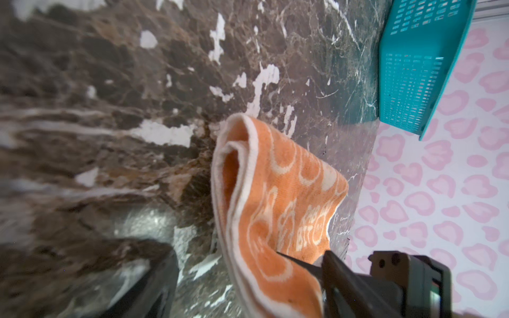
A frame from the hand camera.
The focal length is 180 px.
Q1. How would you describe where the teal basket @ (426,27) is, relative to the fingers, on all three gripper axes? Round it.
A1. The teal basket is 28 centimeters to the right, 13 centimeters up and 26 centimeters forward.

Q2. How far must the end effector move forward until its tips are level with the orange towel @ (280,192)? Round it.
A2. 5 centimeters in the pointing direction.

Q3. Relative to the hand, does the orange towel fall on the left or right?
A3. Hmm, right.

